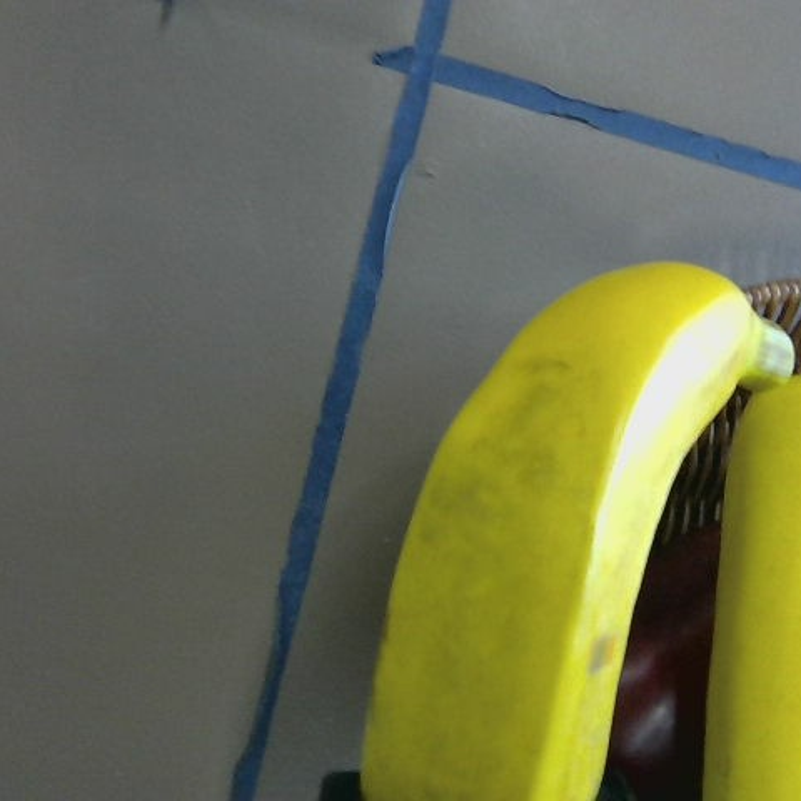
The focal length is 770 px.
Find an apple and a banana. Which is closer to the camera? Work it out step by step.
Apple: pixel (659, 710), depth ≈ 21.8 cm
Banana: pixel (556, 463), depth ≈ 12.0 cm
Compare the depths: 12.0 < 21.8
Closer to the camera: banana
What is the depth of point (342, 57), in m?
0.27
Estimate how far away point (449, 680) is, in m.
0.12
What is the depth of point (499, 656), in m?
0.11
